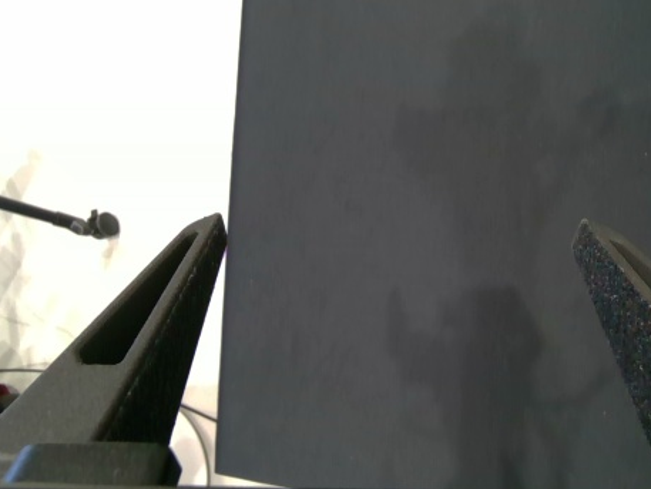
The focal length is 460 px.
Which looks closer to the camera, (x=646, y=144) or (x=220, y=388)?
(x=646, y=144)

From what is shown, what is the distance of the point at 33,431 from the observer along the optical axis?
6.9cm

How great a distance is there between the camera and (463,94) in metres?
0.411

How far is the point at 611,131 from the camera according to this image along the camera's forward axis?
0.368m

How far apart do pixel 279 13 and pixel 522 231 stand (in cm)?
32.6

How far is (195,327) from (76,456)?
0.038 meters

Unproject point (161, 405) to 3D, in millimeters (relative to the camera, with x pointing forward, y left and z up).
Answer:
(84, 29, -29)

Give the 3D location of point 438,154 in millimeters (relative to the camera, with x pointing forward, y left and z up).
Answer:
(416, -104, 82)

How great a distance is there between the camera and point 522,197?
0.390 meters

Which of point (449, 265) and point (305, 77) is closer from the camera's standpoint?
point (449, 265)

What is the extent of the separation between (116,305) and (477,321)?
358 millimetres

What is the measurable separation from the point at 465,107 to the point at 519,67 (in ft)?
0.188

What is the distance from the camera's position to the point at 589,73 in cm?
37.7

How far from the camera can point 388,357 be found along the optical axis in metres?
0.422

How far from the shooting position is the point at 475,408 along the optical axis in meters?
0.394

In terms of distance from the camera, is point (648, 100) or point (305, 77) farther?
point (305, 77)

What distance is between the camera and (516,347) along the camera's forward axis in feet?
1.265

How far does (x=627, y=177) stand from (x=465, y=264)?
0.496 feet

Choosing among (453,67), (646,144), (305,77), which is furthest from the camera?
(305,77)

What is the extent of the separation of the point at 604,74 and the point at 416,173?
7.03 inches

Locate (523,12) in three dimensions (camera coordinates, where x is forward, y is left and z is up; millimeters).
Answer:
(397, -177, 208)

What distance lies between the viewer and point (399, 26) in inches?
17.11

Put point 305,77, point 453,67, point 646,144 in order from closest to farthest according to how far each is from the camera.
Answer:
point 646,144, point 453,67, point 305,77
